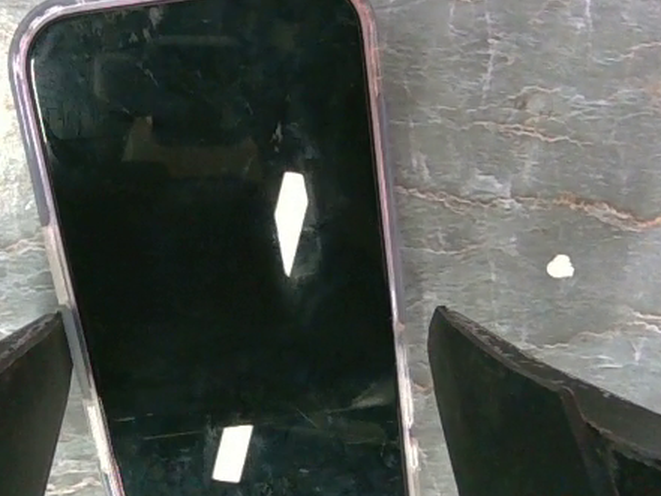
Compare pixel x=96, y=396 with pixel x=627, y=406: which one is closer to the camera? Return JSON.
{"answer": "pixel x=627, y=406"}
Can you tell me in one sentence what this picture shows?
A smartphone with a dark screen and a clear-looking edge lies on a grey, stone-patterned surface between two dark gripper fingers.
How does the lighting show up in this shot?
Bright light leaves sharp white reflections on the glossy dark screen.
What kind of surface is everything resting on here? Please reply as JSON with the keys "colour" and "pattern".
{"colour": "grey", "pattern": "stone-like with brownish and pale veins"}
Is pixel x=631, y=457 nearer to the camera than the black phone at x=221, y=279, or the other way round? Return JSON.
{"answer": "pixel x=631, y=457"}
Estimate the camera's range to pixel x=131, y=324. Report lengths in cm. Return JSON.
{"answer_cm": 13.7}
